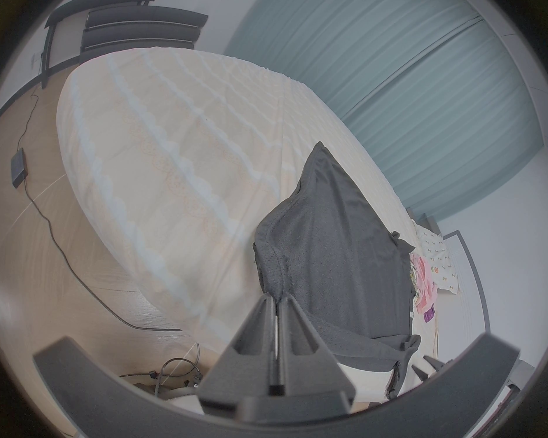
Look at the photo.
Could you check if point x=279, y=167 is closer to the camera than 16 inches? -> yes
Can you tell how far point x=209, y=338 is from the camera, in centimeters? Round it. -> about 11 centimeters
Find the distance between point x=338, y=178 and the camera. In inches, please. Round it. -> about 13 inches
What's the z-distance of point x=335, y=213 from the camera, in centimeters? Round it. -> about 26 centimeters
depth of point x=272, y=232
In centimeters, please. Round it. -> about 16 centimeters
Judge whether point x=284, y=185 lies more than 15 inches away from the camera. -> no
